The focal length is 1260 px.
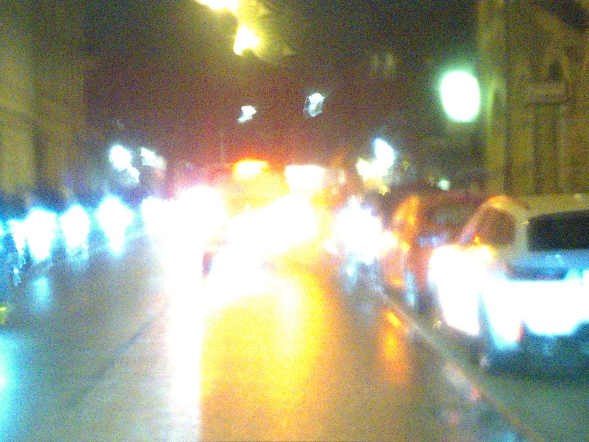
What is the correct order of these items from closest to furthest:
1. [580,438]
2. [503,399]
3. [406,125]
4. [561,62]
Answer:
[580,438] → [503,399] → [561,62] → [406,125]

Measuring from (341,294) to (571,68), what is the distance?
261 inches

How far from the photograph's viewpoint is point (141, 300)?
1767 centimetres

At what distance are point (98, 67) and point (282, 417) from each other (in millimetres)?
57557

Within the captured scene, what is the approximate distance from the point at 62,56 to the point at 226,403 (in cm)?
4772

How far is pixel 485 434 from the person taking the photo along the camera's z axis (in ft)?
27.4

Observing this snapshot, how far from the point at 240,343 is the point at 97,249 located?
17.8 m

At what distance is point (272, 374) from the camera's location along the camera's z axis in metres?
10.9

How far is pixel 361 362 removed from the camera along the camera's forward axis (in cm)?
1178

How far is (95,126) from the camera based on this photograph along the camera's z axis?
63390 mm

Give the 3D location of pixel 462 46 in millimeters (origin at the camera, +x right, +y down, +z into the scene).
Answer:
(6204, -6391, 46736)

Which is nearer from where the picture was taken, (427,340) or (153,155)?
(427,340)

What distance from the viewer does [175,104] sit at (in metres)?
78.3

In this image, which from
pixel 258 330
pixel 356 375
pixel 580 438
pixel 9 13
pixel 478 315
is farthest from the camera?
pixel 9 13

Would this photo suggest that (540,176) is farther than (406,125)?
No

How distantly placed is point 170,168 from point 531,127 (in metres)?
38.8

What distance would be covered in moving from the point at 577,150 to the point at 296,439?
18.1m

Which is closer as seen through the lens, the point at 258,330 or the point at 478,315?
the point at 478,315

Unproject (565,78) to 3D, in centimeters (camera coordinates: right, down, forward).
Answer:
(531, -277, 2477)

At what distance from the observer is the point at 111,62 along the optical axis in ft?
213

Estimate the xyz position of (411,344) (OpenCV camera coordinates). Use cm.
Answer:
(120, 127, 1299)

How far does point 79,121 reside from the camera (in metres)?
58.9

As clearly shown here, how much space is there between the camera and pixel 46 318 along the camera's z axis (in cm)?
1548
